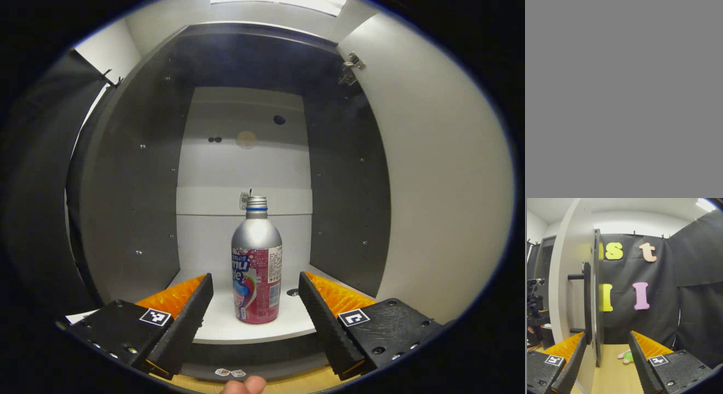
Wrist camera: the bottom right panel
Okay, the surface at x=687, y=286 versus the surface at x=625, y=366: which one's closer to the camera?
surface at x=625, y=366

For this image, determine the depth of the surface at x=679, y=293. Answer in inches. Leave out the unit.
37.7

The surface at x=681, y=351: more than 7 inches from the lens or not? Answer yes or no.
no

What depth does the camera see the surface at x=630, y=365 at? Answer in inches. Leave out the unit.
21.6

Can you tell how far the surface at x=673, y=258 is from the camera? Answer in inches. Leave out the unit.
38.6

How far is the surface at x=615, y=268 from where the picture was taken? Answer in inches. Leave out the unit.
38.8

